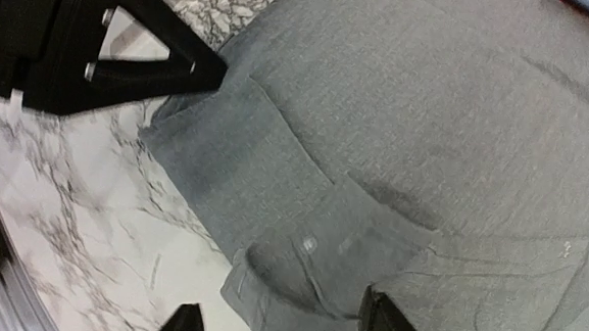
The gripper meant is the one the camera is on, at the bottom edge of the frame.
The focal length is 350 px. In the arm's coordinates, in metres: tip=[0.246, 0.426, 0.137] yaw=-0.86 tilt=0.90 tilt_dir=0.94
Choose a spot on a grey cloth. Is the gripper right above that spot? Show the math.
Grey cloth: pixel (411, 93)
Where the gripper would land: (330, 302)
Offset right in the image ≈ 0.068 m
Offset up in the image ≈ 0.137 m
Image right, in the arm's axes = (cos(yaw), sin(yaw)) = (cos(-0.86), sin(-0.86)) = (0.652, -0.758)
Image up, in the arm's axes = (-sin(yaw), cos(yaw)) = (0.758, 0.652)
Move = offset right × image right + offset up × image up = 0.068 × (0.652, -0.758) + 0.137 × (0.758, 0.652) = (0.148, 0.038) m
New position = tip + move = (0.246, 0.426) + (0.148, 0.038) = (0.394, 0.464) m
Distance to move = √(0.148² + 0.038²) = 0.153 m
Lined up (within 0.02 m)? 0.153 ≥ 0.02, so no
